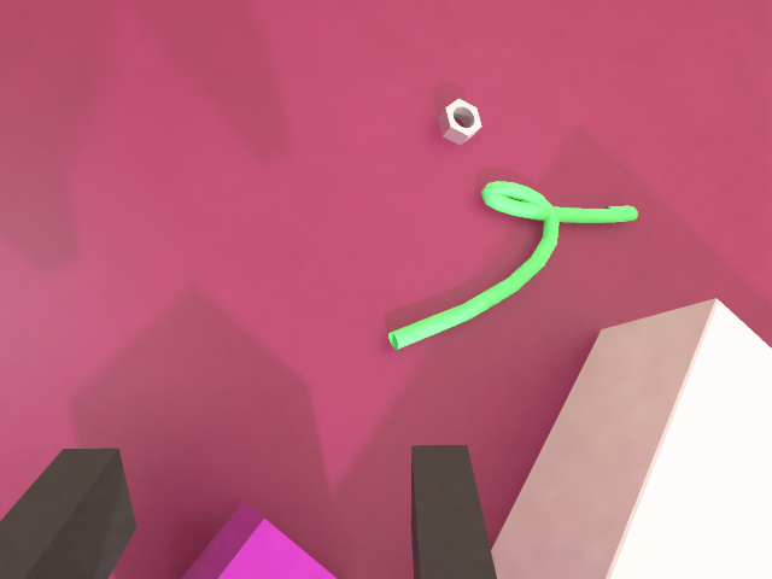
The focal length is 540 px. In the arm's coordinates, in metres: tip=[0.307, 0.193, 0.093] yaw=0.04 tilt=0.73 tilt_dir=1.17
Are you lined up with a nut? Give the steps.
Nut: at (466, 118)
Going straight down, the gripper lands at: (238, 471)
Error right in the image ≈ 0.091 m
Error up in the image ≈ 0.149 m
Image right, in the arm's axes = (cos(yaw), sin(yaw)) = (cos(0.04), sin(0.04)) = (0.999, 0.040)
Image up, in the arm's axes = (-sin(yaw), cos(yaw)) = (-0.040, 0.999)
Move = error right · image right + error up · image up = 0.091 · (0.999, 0.040) + 0.149 · (-0.040, 0.999) = (0.085, 0.152) m
Goal = tip + move = (0.307, 0.193) + (0.085, 0.152) = (0.392, 0.345) m
Length of the move = √(0.085² + 0.152²) = 0.174 m
Lined up (within 0.02 m)? 0.174 ≥ 0.02, so no
